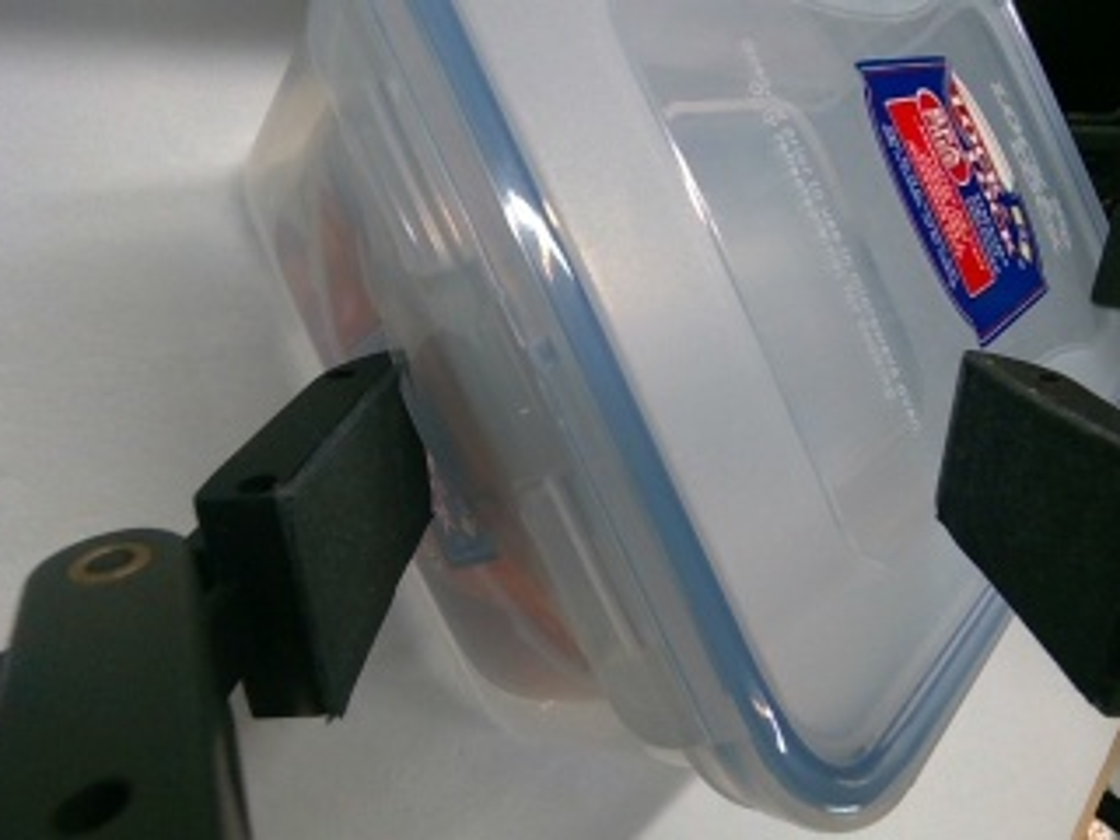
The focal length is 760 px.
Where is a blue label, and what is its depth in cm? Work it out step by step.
Location: (950, 166)
Edges: (902, 61), (1014, 317)
Size in pixels = √((1014 − 902)² + (317 − 61)²) = 279 px
Physical size ≈ 5.0 cm
Distance = focal length × physical size / size in pixels = 760 × 5.0 / 279 = 13.6 cm
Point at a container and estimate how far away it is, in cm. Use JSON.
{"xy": [680, 218], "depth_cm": 8.7}
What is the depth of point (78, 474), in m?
0.101
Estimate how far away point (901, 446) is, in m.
0.100
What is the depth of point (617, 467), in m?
0.075
